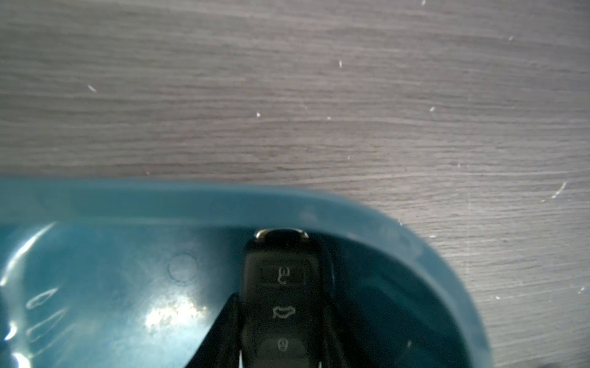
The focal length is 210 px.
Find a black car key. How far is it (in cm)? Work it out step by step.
Position in the image: (281, 276)
Opposite edges: (240, 298), (321, 298)
Size in the image = 321 − 240 = 81 px
True size ≈ 3.0 cm
Distance from the camera = focal length × true size ÷ size in the image = 210 × 3.0 ÷ 81 = 7.8 cm
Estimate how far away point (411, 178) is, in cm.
10.6
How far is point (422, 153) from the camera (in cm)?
10.5
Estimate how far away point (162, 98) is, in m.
0.09
